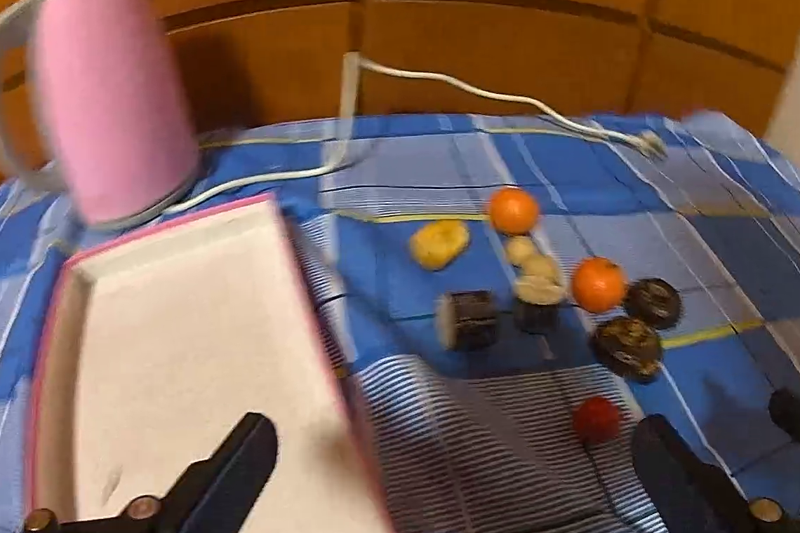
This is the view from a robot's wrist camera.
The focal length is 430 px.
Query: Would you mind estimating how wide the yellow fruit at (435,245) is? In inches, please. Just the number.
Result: 1.2
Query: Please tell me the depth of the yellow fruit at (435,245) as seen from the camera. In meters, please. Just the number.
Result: 0.293
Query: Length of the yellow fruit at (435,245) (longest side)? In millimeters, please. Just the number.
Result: 46
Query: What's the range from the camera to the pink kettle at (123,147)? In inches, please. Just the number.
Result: 10.6
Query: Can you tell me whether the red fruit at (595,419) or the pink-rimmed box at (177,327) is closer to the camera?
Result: red fruit
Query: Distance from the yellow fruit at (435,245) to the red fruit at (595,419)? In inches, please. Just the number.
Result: 6.1
